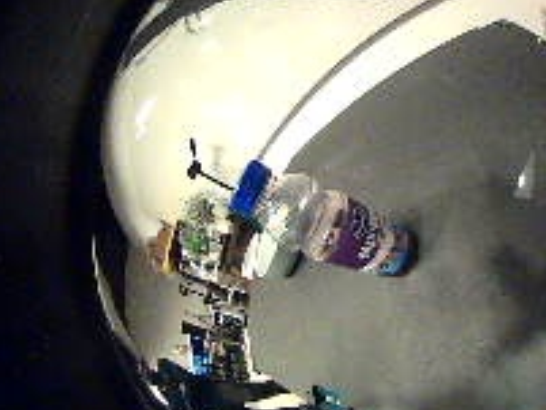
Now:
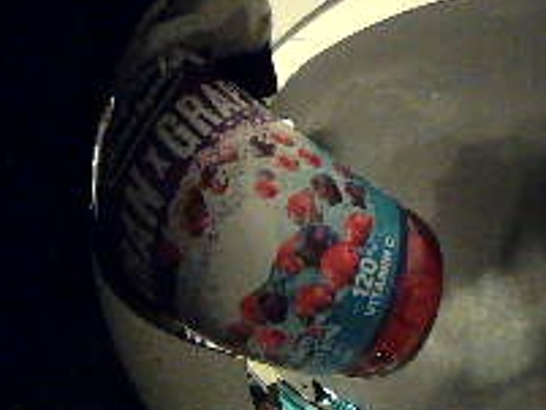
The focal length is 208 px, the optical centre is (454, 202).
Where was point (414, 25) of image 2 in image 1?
[363, 107]
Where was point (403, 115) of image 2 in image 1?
[354, 177]
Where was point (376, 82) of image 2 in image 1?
[340, 159]
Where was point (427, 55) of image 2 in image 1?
[369, 130]
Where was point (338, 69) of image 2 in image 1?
[318, 153]
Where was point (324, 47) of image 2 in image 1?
[307, 136]
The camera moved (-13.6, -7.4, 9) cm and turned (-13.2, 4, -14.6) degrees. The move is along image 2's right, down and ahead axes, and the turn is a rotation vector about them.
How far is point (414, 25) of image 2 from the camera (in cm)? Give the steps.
Same point in image 1: (363, 107)
Lens distortion: too large to triangulate
Depth by eye ≈ 41.8 cm
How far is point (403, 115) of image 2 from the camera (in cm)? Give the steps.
Same point in image 1: (354, 177)
Lens distortion: too large to triangulate
Depth by eye ≈ 28.5 cm
